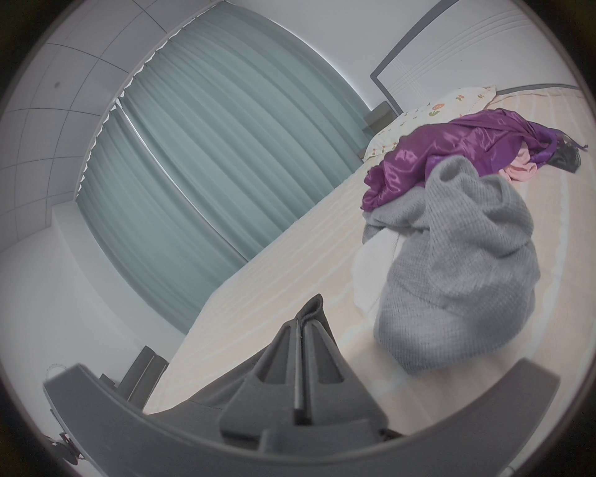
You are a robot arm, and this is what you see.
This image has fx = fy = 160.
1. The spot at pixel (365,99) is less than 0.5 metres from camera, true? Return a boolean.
false
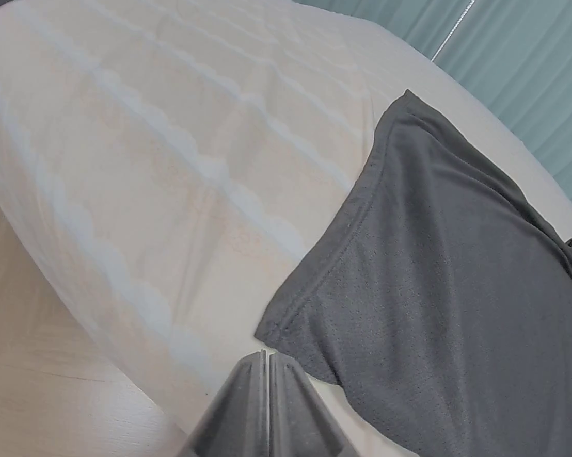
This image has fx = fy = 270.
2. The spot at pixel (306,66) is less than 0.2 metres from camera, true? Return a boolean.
false
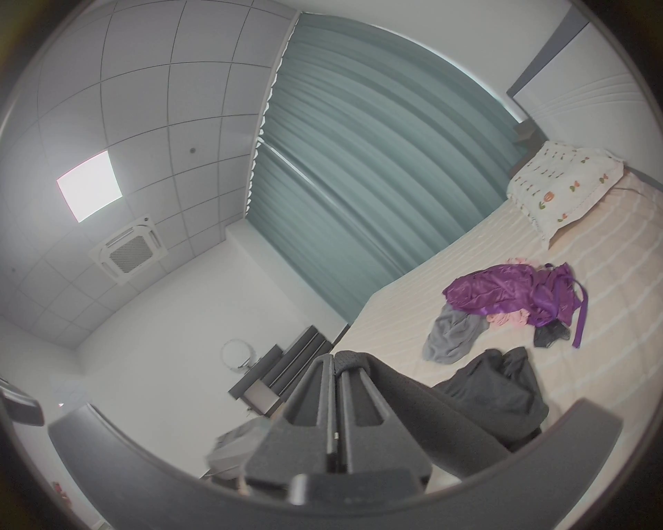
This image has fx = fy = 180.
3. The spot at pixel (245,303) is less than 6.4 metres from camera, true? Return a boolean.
true
